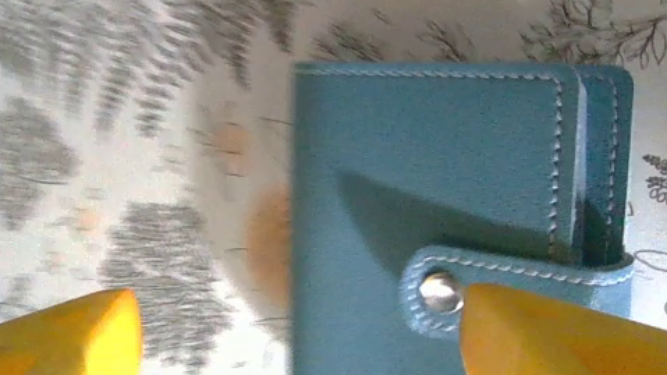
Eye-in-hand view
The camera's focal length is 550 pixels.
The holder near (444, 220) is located 4.5 cm from the end effector's fingertips.
